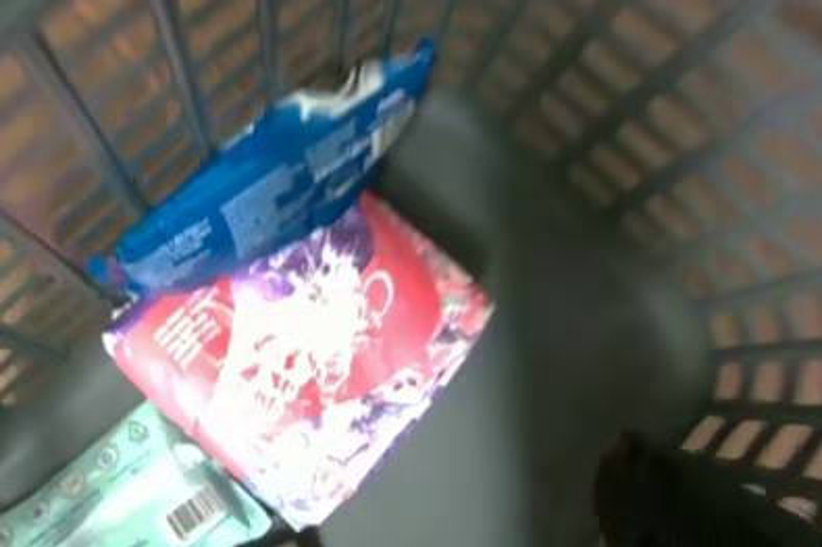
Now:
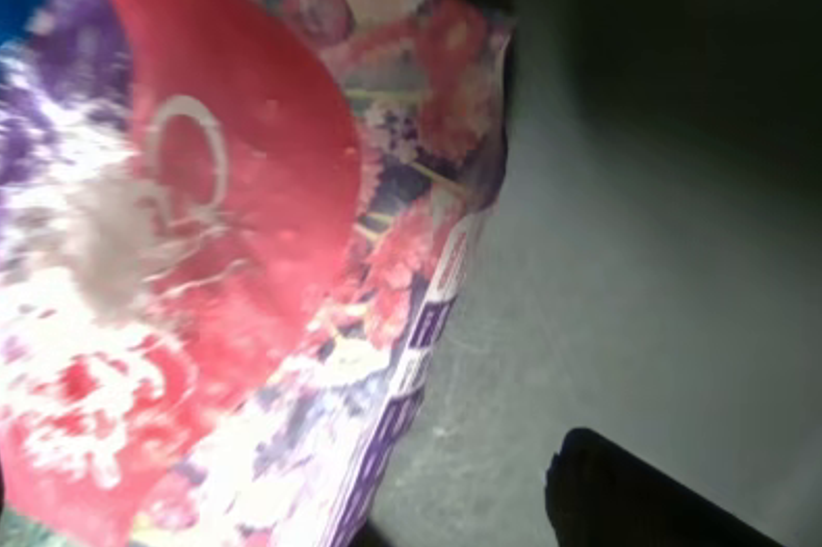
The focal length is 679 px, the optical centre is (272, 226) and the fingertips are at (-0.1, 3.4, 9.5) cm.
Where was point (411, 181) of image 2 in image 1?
[450, 336]
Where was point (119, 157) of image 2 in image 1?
[355, 281]
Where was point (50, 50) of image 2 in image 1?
[339, 234]
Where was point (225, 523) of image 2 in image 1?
[323, 451]
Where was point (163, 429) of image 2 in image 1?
[315, 397]
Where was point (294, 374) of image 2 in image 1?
[381, 392]
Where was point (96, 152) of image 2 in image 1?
[349, 275]
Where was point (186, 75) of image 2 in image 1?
[388, 265]
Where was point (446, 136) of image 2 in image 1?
[468, 325]
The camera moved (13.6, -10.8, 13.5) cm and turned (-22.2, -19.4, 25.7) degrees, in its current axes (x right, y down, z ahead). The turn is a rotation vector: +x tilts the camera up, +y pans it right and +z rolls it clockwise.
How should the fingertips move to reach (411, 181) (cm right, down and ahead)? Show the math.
Same point in image 1: (450, 336)
Lens distortion: small
With the camera's turn undone = (450, 336) rotated by (22.2, 19.4, -25.7) degrees = (713, -98)
Parallax in x = 713 - 411 = 302 px
Pixels from centre = 713 - 272 = 441 px
Depth = (focal length × move right - pixels from centre × move ahead) / parallax = (679 × 13.6 - 441 × 13.5) / 302 = (9234.4 - 5953.5) / 302 = 3280.9 / 302 = 10.9 cm
Right of the camera = (x - centre x) × depth / focal length = (411 - 272) × 10.9 / 679 = 2.2 cm
Down from the camera = (y - centre y) × depth / focal length = (181 - 226) × 10.9 / 679 = -0.7 cm
Offset = (right, down, depth) - fingertips = (2.2, -0.7, 10.9) - (-0.1, 3.4, 9.5) = (2.3, -4.1, 1.4) cm
Would closing now pinch that exact spot? no
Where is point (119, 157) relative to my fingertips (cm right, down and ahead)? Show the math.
Same point in image 1: (355, 281)
Lens distortion: small
With the camera's turn undone = (355, 281) rotated by (22.2, 19.4, -25.7) degrees = (570, -100)
Parallax in x = 570 - 119 = 451 px
Pixels from centre = 570 - 272 = 298 px
Depth = (focal length × move right - pixels from centre × move ahead) / parallax = (679 × 13.6 - 298 × 13.5) / 451 = (9234.4 - 4023) / 451 = 5211.4 / 451 = 11.6 cm
Right of the camera = (x - centre x) × depth / focal length = (119 - 272) × 11.6 / 679 = -2.6 cm
Down from the camera = (y - centre y) × depth / focal length = (157 - 226) × 11.6 / 679 = -1.2 cm
Offset = (right, down, depth) - fingertips = (-2.6, -1.2, 11.6) - (-0.1, 3.4, 9.5) = (-2.5, -4.6, 2.1) cm
Would closing now pinch that exact spot? no
